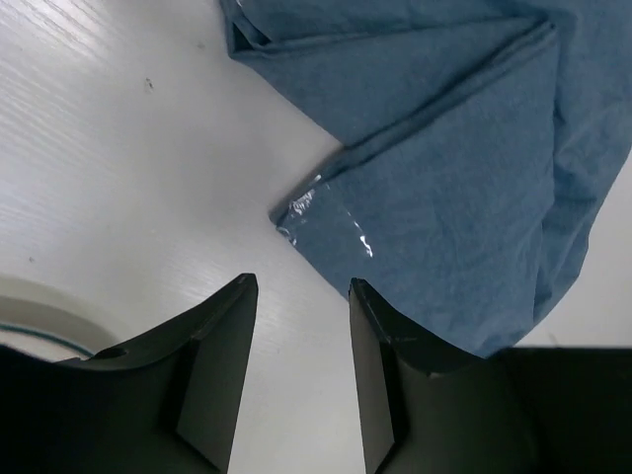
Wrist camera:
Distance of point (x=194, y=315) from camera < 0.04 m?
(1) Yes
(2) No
2
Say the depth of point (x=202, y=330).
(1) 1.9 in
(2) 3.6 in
2
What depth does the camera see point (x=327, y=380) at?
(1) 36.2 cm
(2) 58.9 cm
1
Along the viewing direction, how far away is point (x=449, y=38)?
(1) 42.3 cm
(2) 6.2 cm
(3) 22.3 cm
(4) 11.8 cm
3
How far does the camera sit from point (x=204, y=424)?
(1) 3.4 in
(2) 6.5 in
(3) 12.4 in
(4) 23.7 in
1
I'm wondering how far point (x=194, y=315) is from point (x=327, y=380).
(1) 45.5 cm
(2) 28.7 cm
2
